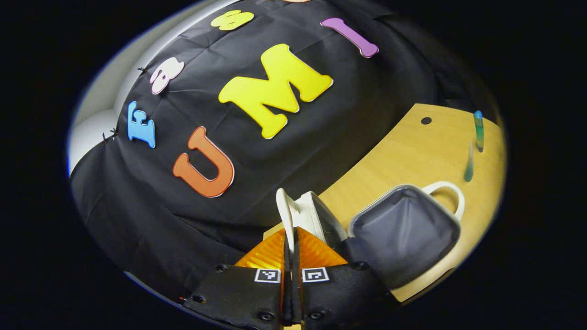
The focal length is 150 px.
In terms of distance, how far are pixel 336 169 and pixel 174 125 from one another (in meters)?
0.750

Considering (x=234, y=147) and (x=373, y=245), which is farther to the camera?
(x=234, y=147)

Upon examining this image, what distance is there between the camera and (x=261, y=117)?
48.1 centimetres

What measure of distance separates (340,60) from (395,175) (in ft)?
1.716

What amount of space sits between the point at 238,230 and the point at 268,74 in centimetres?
84.8

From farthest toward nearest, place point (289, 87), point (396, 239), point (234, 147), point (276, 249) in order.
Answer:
1. point (234, 147)
2. point (289, 87)
3. point (396, 239)
4. point (276, 249)

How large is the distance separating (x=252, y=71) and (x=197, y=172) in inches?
20.38

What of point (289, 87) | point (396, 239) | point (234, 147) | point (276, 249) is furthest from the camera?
point (234, 147)

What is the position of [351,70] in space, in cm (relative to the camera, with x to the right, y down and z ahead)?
(22.6, -42.6, 41.7)

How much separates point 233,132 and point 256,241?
2.231 feet

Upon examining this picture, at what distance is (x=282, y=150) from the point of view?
54.2 centimetres

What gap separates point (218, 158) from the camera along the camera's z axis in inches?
21.26

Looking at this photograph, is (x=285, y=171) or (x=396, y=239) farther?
(x=285, y=171)

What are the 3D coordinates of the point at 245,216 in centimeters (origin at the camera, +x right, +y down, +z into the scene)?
(-23.2, 27.3, 66.1)

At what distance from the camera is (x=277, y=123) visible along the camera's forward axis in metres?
0.494

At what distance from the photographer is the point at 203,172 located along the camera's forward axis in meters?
0.557

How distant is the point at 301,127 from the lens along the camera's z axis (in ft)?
1.664

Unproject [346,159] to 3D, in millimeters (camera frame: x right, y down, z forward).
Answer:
(223, -38, 585)

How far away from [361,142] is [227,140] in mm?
536

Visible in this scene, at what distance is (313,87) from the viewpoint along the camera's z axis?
445 mm

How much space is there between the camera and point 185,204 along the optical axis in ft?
1.899

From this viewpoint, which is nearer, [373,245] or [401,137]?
[373,245]

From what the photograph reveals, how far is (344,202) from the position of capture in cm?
50.5
